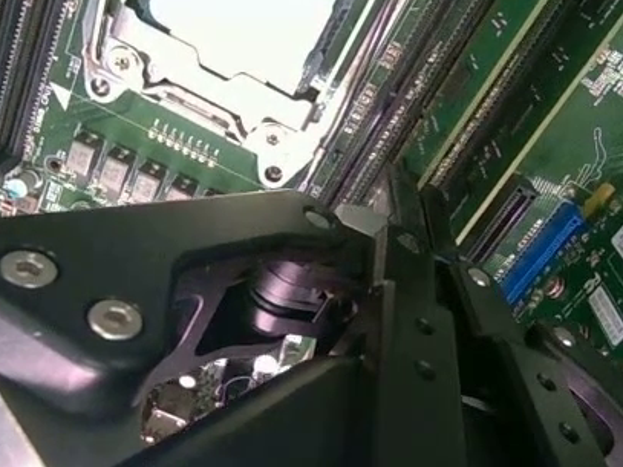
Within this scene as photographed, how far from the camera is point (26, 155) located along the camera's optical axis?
0.641 feet

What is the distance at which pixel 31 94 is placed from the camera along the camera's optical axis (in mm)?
183

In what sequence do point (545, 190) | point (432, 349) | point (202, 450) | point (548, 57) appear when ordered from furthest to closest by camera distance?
point (545, 190)
point (548, 57)
point (432, 349)
point (202, 450)

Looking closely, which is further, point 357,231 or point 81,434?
point 357,231

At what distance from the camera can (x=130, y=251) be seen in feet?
0.287

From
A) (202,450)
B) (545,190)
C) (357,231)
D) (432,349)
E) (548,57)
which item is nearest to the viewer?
(202,450)

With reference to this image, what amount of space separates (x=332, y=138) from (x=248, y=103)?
0.087ft

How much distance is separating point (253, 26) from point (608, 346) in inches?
4.78

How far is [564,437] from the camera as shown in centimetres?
8.4

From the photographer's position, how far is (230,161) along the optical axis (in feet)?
0.621

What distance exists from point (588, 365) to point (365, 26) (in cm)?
10.3

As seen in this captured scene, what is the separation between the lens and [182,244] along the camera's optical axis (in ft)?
0.307

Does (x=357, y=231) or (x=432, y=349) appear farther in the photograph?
(x=357, y=231)

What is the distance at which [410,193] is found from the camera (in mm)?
158

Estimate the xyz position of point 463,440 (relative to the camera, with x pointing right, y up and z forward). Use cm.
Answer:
(1.9, -2.6, 7.5)

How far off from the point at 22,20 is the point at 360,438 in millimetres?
158

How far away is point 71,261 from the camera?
81 millimetres

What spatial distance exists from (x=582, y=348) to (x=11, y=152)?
0.565 ft

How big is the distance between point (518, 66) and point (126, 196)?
126 mm

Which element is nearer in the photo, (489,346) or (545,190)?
(489,346)

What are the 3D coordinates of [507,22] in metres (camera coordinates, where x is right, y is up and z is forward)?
(0.049, 0.053, 0.147)

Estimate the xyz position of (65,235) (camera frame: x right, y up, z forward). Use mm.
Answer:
(-33, 0, 85)

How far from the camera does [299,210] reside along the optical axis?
0.386 feet
